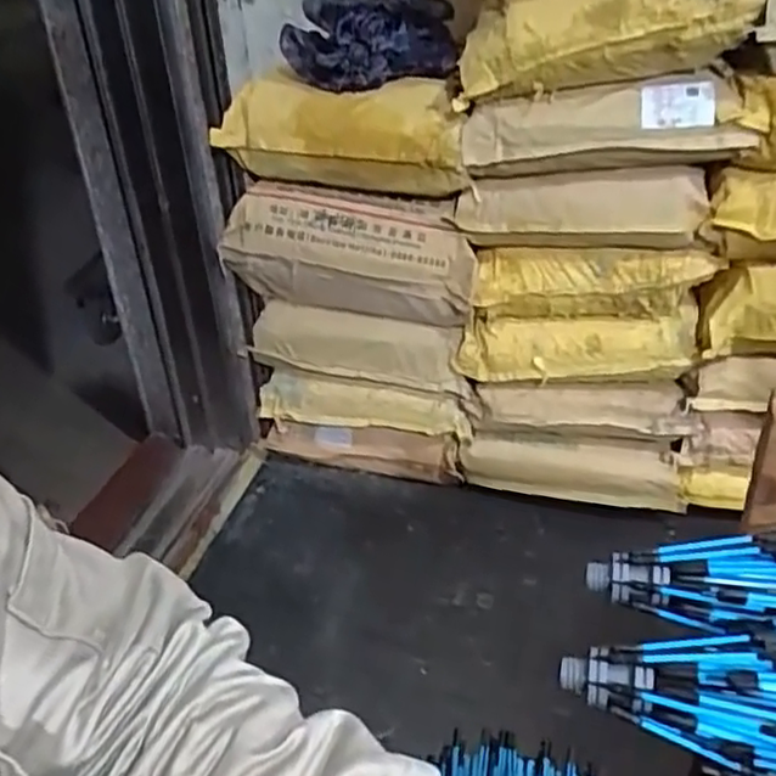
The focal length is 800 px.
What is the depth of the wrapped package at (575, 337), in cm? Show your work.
Edges: (454, 359), (696, 337)
Physical span ≈ 42.7 cm
Span in pixels = √((696 − 454)² + (359 − 337)²) = 243 px
Distance = focal length × physical span ÷ span in pixels = 800 × 42.7 ÷ 243 = 140.6 cm
